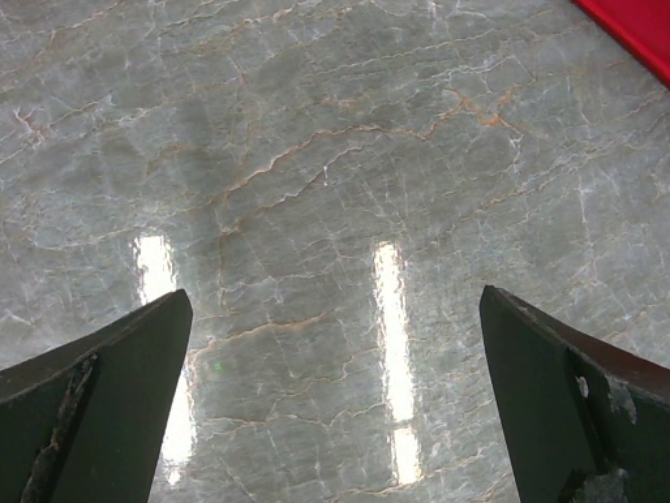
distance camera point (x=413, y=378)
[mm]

330 mm

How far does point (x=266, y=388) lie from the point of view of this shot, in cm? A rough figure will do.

31 cm

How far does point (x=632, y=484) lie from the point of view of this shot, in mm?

73 mm

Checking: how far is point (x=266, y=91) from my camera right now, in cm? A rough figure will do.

30 cm

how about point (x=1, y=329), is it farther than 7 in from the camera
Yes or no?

yes

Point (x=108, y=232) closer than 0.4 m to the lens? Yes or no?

yes

